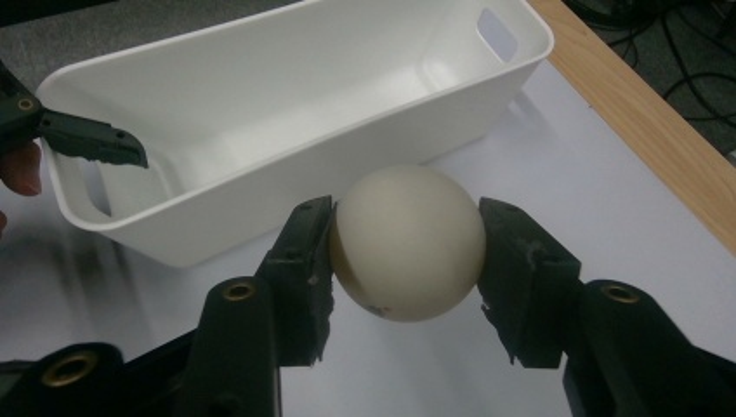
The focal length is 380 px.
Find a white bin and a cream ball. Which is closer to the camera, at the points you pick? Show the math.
White bin: at (261, 112), depth ≈ 28.5 cm
Cream ball: at (405, 242), depth ≈ 8.4 cm
Compare the depths: 8.4 < 28.5
Closer: cream ball
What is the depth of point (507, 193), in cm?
29.0
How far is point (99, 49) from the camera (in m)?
1.182
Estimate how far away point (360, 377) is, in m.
0.231
